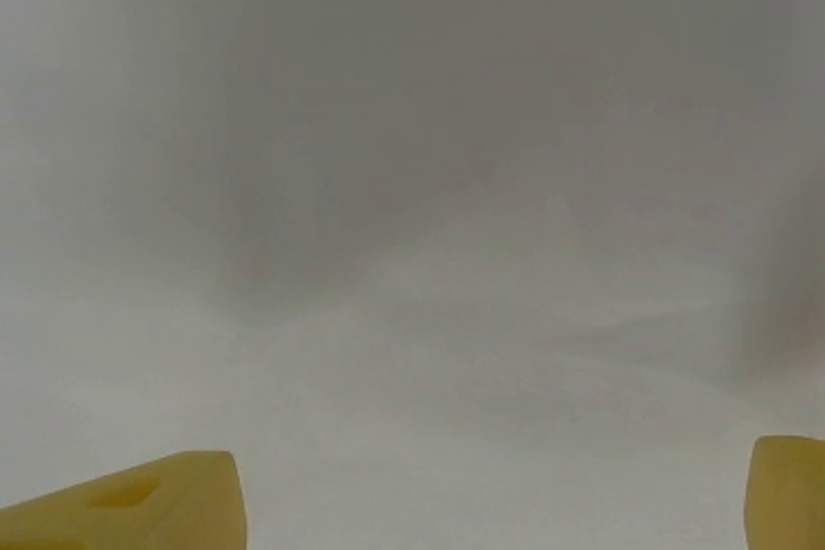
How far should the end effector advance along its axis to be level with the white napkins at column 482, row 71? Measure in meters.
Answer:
0.027 meters.
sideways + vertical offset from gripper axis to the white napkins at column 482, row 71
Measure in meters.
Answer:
Left by 0.001 meters, up by 0.038 meters.
